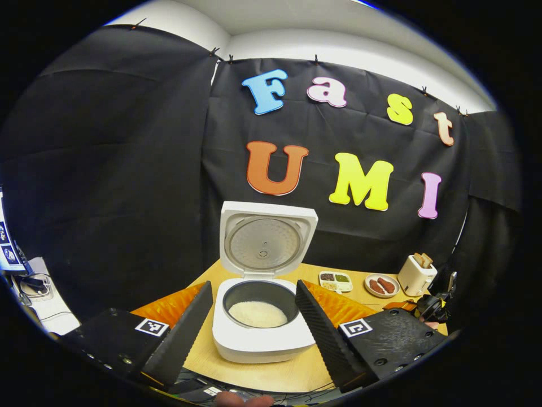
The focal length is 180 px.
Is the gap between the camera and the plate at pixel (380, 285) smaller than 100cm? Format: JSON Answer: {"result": true}
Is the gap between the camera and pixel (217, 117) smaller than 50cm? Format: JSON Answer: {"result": false}
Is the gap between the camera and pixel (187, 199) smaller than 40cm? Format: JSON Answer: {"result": false}
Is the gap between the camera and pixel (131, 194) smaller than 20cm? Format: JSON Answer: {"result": false}
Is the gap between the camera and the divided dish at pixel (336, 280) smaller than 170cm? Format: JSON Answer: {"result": true}
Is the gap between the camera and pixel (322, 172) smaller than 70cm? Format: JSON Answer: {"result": false}
